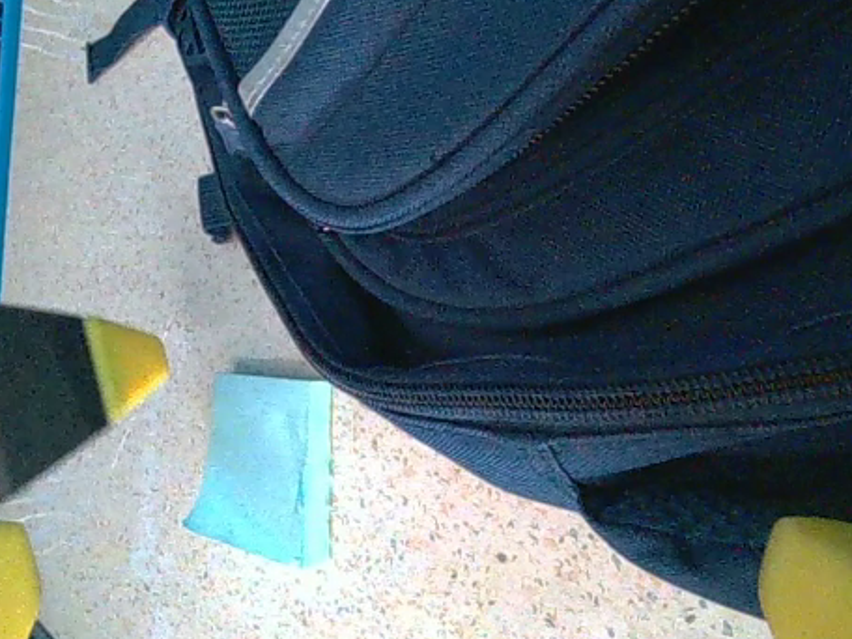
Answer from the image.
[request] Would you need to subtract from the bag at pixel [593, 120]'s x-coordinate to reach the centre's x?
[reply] Yes
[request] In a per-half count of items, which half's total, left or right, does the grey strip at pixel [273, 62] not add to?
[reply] Right
